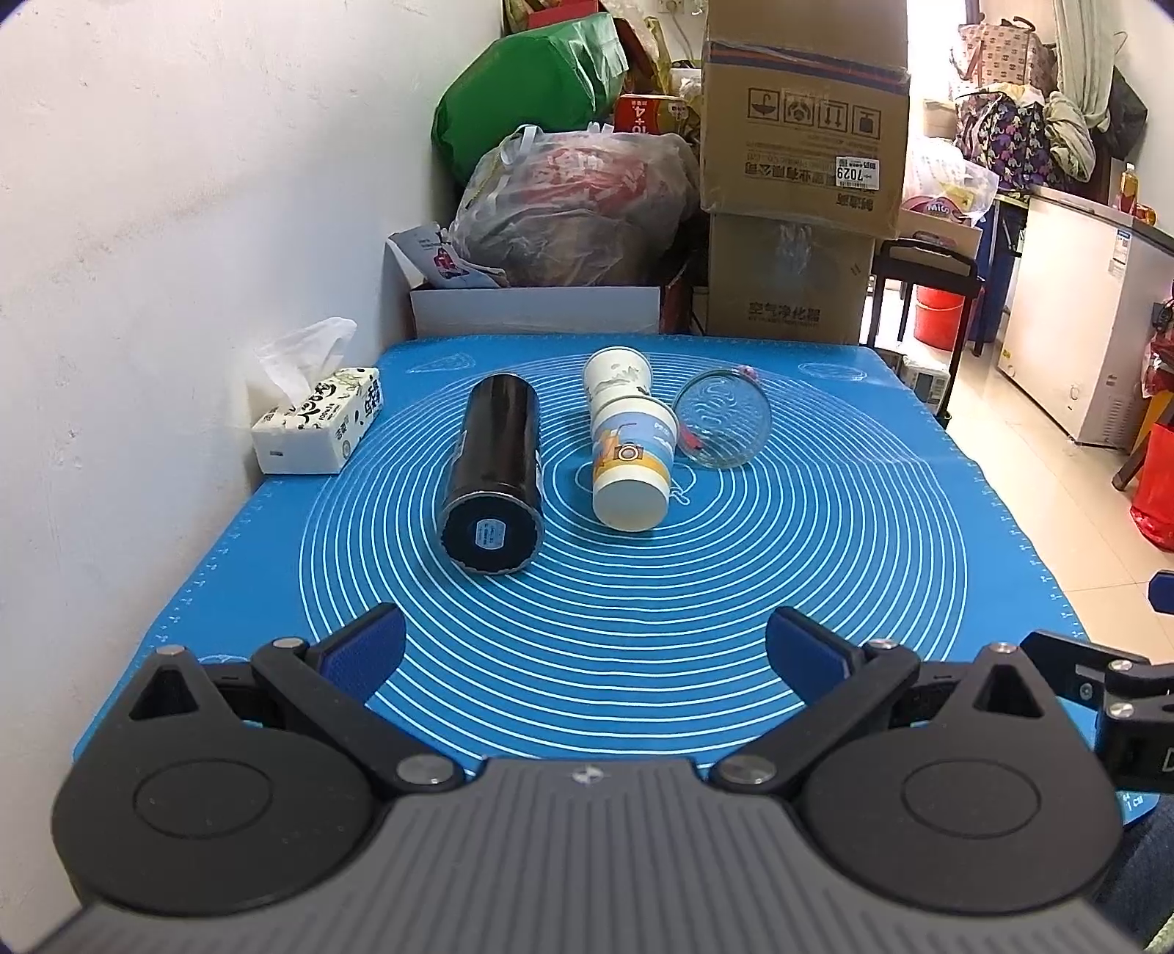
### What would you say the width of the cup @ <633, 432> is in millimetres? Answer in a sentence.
In reality, the cup @ <633, 432> is 56 millimetres wide.

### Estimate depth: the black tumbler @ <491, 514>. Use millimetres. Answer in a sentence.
The distance between the camera and the black tumbler @ <491, 514> comes out to 338 millimetres.

